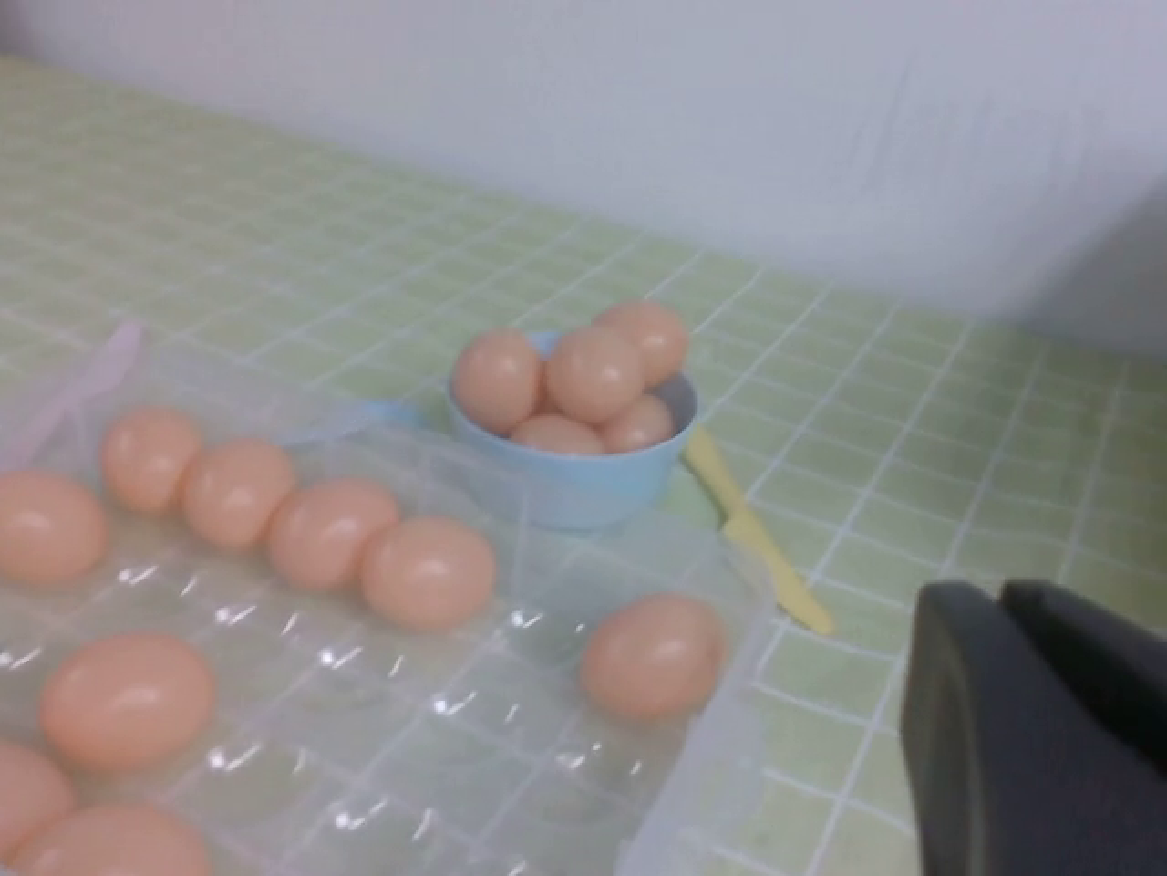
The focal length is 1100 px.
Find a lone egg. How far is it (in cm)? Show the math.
Pixel: (655, 654)
Endpoints: (653, 594), (653, 721)
Span in pixels = 721 − 594 = 127 px
Real span ≈ 4.6 cm
Distance = focal length × real span ÷ span in pixels = 1100 × 4.6 ÷ 127 = 39.8 cm
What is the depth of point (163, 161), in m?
0.92
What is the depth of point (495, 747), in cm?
38.2
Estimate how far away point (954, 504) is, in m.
0.54
